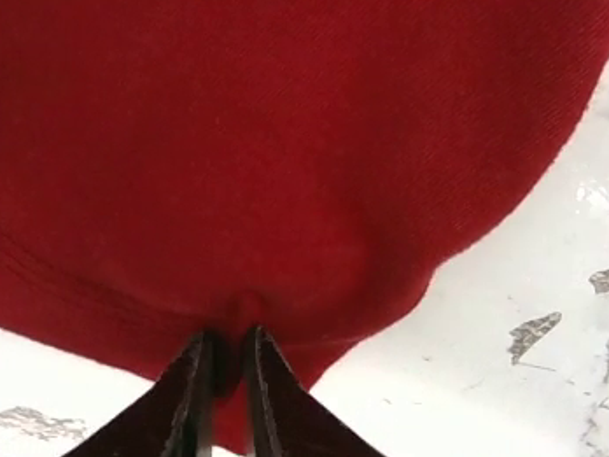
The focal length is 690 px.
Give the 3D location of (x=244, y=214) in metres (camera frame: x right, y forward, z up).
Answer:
(-0.011, 0.126, 0.003)

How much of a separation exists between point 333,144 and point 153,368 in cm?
6.7

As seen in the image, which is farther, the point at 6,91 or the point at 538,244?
the point at 538,244

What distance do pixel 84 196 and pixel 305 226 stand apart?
42mm

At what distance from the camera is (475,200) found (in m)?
0.118

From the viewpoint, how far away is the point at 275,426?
3.56 inches

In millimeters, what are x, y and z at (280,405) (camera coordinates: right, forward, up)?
(-4, 99, -26)

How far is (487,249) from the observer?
5.53 inches

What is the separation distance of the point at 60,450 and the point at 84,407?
0.79 inches

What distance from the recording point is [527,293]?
0.145 metres

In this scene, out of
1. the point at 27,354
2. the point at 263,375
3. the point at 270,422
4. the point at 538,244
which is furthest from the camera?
the point at 27,354

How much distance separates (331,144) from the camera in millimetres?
121

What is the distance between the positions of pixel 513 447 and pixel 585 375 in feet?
0.085

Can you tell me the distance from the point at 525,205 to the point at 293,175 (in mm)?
46

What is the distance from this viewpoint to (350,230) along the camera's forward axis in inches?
5.02

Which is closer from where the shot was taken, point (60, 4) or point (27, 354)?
point (60, 4)

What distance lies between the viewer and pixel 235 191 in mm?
125

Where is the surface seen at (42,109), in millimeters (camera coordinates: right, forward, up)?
(-47, 119, 21)

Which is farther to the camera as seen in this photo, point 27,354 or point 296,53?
point 27,354

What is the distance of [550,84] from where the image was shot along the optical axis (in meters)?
0.108

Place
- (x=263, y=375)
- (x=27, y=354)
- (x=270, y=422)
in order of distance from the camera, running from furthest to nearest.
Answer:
(x=27, y=354), (x=263, y=375), (x=270, y=422)

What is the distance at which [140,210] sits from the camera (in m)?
0.127
